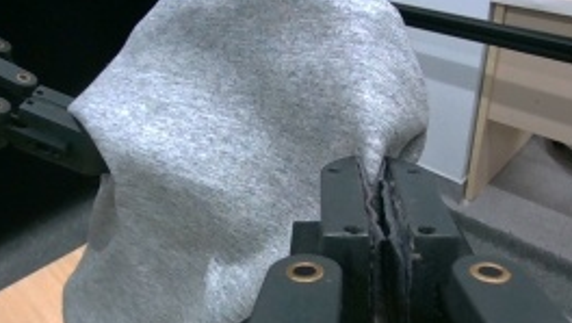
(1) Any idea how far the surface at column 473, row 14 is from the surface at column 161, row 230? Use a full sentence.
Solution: The segment joining the surface at column 473, row 14 and the surface at column 161, row 230 has a length of 4.2 ft.
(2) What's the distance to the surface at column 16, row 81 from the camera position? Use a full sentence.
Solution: Relative to the camera, the surface at column 16, row 81 sits at a depth of 0.7 ft.
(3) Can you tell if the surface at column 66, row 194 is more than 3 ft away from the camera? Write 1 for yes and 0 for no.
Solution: 1
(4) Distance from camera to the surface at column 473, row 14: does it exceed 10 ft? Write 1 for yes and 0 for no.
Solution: 0
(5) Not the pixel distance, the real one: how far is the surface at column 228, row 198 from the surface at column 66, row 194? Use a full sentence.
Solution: Measured point to point, the surface at column 228, row 198 and the surface at column 66, row 194 are 5.5 ft apart.
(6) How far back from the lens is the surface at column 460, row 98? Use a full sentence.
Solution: In camera coordinates, the surface at column 460, row 98 has a depth of 4.6 ft.
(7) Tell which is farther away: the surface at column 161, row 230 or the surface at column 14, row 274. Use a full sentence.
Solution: For the surface at column 161, row 230 versus the surface at column 14, row 274, the deeper object is the surface at column 14, row 274.
